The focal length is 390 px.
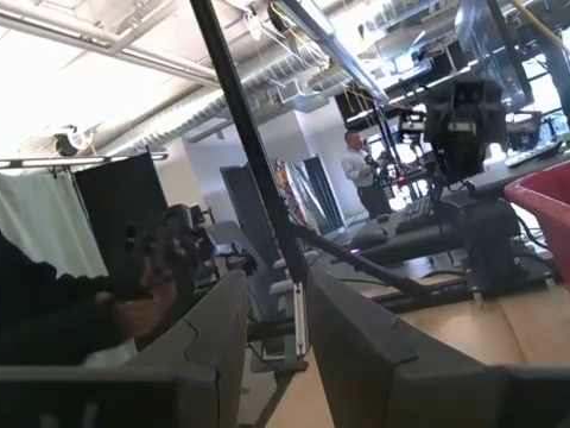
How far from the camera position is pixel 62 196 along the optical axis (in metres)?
2.387

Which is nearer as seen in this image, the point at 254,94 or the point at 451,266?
the point at 451,266

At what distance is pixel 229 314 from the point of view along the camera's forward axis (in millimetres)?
76

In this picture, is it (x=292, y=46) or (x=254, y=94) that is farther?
(x=254, y=94)

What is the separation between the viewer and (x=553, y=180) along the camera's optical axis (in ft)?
1.698

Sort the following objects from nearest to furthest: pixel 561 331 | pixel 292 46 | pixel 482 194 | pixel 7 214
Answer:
1. pixel 561 331
2. pixel 482 194
3. pixel 7 214
4. pixel 292 46

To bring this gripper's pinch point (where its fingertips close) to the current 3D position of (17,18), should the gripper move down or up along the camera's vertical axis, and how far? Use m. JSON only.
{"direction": "up", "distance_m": 1.529}

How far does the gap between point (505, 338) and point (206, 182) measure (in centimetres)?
530.1

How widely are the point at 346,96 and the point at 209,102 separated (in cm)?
203.9

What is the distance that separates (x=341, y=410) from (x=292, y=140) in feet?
19.388

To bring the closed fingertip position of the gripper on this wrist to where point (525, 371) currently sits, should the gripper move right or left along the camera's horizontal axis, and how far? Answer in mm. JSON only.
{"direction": "right", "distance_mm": 23}

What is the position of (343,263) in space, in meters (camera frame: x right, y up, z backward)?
(0.127, -0.110, -0.875)

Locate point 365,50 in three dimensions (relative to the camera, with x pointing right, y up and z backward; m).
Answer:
(1.132, 2.347, -5.677)

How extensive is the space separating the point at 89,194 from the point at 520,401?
2.886 metres

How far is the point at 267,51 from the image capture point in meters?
5.116

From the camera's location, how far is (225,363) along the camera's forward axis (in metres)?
0.062

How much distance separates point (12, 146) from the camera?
4.471 meters

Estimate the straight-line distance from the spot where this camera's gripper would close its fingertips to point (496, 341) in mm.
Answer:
558

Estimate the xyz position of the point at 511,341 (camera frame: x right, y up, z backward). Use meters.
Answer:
(0.303, -0.173, -0.549)

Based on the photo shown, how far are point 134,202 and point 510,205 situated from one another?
97.16 inches

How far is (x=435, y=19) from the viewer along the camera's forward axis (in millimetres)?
5385

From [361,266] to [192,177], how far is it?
509.6cm

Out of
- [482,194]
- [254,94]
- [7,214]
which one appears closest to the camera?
[482,194]

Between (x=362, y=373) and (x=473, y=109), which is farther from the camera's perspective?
(x=473, y=109)

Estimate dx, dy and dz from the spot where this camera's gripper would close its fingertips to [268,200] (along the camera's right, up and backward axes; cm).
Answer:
(-3.5, 4.7, -68.7)

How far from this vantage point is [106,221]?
8.474ft

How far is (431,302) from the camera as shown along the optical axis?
75.2 cm
